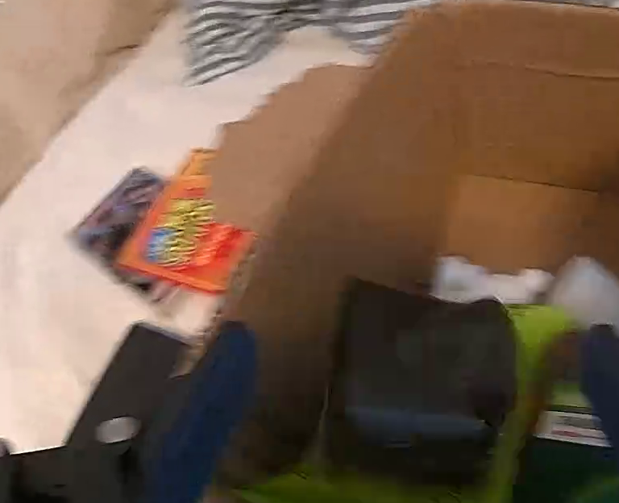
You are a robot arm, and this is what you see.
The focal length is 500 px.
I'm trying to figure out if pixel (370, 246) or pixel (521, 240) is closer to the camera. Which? Pixel (370, 246).
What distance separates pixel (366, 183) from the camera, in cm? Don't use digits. Twenty-four centimetres.
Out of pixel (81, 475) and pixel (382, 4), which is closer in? Pixel (81, 475).
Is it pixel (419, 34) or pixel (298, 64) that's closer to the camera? Pixel (419, 34).
